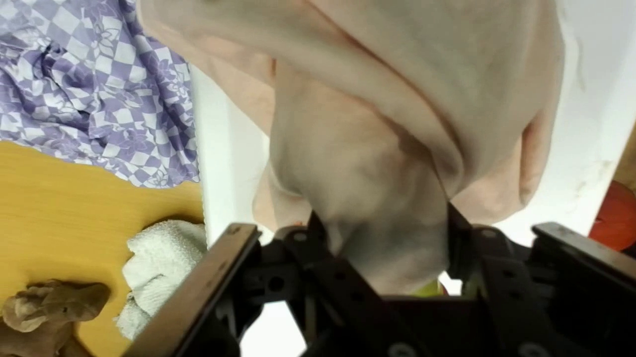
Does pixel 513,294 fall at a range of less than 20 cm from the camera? yes
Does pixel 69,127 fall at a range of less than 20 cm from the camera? no
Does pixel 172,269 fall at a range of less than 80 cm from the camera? yes
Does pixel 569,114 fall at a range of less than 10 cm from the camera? no
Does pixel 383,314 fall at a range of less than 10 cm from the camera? yes
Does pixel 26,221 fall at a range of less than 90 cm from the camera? yes
